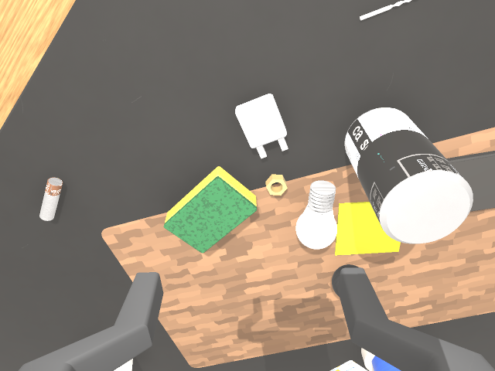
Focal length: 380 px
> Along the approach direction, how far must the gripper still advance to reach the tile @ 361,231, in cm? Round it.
~25 centimetres
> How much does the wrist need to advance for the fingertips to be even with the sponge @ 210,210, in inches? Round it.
~9 inches
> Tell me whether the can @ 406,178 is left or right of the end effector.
right
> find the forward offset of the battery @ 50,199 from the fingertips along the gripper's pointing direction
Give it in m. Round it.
~0.24 metres
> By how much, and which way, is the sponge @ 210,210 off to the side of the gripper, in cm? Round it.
left: 4 centimetres
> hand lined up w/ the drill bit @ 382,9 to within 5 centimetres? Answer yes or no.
no
